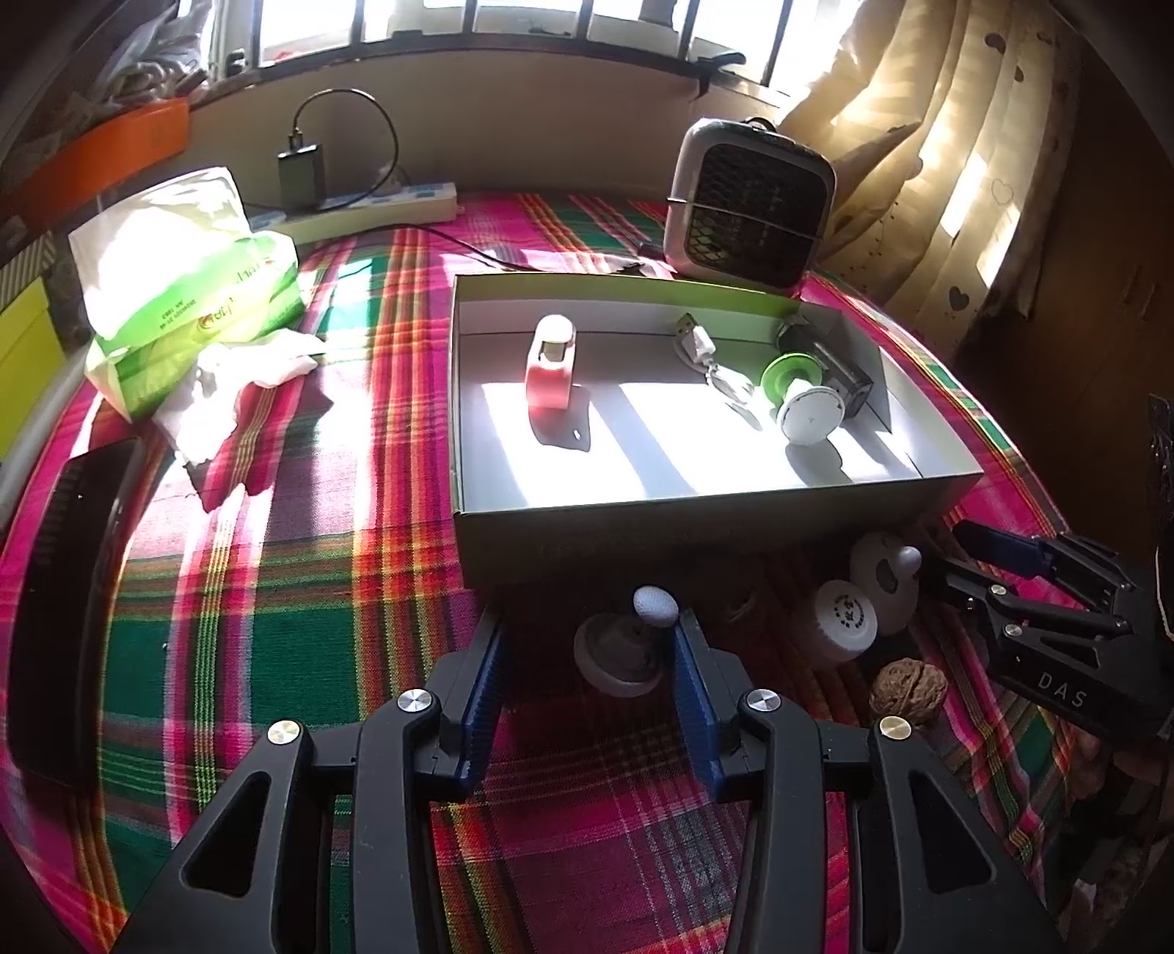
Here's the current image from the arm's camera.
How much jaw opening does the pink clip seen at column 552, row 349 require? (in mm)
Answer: My estimate is 18 mm.
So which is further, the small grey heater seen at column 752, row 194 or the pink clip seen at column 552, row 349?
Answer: The small grey heater sits farther back.
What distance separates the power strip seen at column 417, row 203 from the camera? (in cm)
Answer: Around 32.6 cm.
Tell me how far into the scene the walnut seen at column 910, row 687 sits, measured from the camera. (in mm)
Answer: It's roughly 103 mm from the lens.
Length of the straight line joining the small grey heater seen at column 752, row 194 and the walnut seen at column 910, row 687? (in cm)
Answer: About 30.9 cm.
